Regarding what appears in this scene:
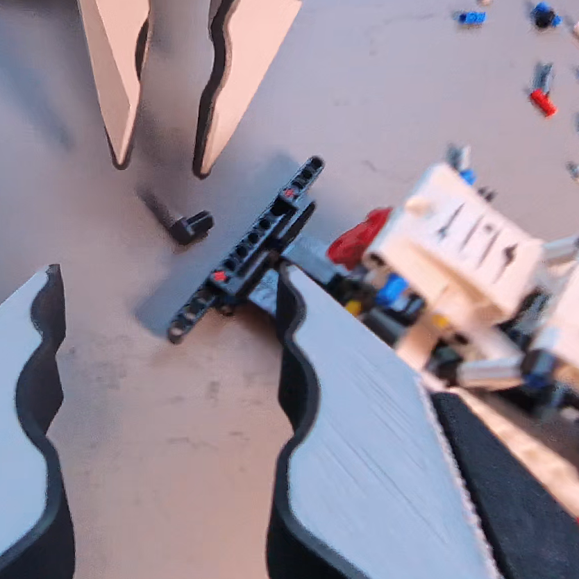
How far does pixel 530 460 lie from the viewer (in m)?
0.17

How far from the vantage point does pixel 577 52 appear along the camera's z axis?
1.166 ft

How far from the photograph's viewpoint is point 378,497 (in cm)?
7.7

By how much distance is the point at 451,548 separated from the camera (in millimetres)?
72

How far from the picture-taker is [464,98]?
308 millimetres

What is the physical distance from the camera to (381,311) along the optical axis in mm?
173
